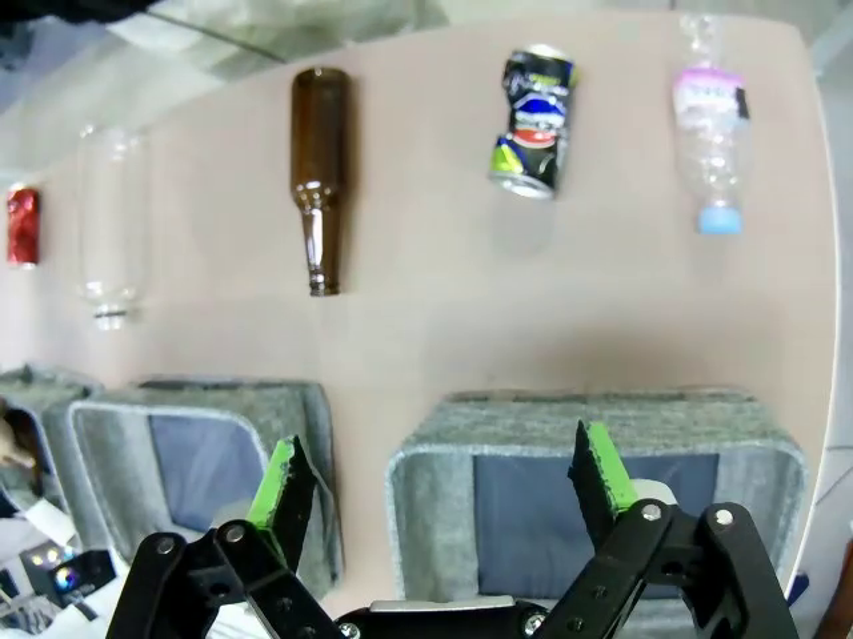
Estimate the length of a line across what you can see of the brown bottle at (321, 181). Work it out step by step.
Physical size ≈ 5.3 cm
Opposite edges: (291, 181), (346, 182)
Apparent size = √((346 − 291)² + (182 − 181)²) = 55 px
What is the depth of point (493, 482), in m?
0.41
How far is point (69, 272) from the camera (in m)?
0.76
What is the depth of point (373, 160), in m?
0.46
